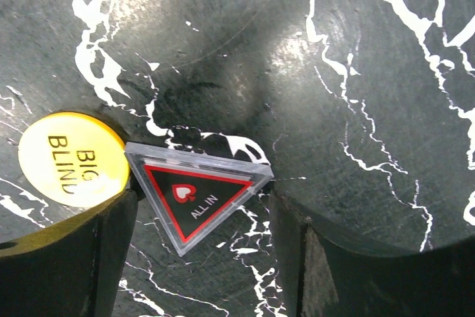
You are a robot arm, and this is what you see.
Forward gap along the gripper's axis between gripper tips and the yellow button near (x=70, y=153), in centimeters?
0.7 cm
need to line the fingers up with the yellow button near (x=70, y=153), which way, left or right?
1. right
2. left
2. left
